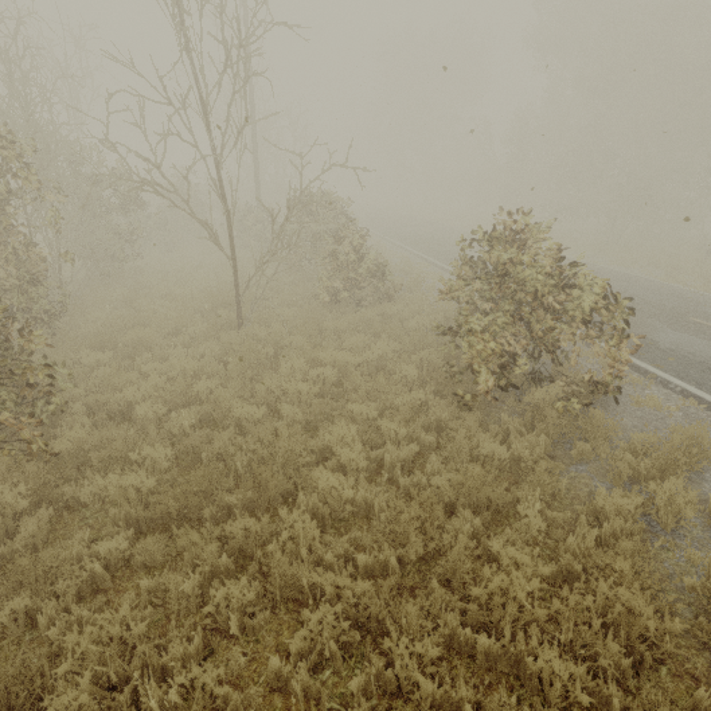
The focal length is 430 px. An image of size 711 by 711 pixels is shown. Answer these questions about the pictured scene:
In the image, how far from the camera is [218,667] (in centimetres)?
382

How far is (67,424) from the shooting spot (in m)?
6.58

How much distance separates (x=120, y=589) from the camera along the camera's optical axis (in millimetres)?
4439

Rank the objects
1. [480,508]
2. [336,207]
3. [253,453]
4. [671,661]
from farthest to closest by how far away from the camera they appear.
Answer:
[336,207]
[253,453]
[480,508]
[671,661]

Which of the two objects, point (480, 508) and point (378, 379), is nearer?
point (480, 508)

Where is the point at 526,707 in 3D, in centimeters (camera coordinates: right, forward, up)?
(128, 342, -265)

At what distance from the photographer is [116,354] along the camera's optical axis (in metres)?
9.29

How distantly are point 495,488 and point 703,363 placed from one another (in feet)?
22.7

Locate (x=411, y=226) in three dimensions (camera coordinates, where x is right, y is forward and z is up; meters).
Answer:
(4.05, 30.77, 9.39)

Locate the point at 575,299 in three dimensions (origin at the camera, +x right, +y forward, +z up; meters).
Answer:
(3.41, 6.72, 0.89)

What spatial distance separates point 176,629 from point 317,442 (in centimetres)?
276

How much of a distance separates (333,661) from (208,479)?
7.96ft

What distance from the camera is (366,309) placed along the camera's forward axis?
39.5 ft

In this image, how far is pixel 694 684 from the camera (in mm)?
3855

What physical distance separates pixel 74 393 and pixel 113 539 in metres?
3.71

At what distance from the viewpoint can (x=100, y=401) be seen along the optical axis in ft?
23.5

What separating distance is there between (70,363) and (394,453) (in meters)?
6.83

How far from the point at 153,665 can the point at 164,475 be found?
2406 mm

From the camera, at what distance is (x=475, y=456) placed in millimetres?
6452

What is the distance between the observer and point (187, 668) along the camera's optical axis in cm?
352

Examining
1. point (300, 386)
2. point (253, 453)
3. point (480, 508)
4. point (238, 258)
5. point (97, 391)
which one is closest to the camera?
point (480, 508)

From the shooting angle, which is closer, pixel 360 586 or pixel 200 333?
pixel 360 586

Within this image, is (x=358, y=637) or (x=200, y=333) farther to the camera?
(x=200, y=333)
